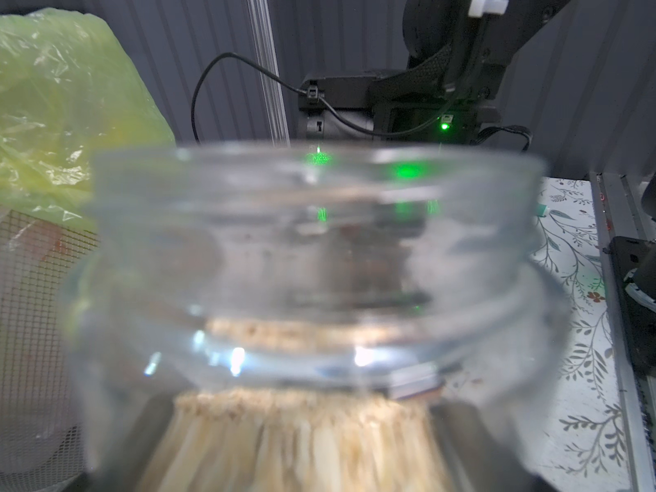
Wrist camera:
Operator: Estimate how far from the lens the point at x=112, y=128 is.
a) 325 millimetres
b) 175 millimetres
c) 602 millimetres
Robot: b)
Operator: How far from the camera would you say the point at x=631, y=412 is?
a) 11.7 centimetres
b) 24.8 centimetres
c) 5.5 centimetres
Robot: b)
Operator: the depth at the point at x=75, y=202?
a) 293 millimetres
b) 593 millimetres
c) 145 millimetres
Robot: c)
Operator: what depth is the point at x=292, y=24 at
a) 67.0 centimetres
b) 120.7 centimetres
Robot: a)
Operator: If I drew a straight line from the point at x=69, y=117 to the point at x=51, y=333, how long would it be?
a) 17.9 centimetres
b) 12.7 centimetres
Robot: b)
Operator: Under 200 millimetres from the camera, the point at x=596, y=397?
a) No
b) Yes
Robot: a)
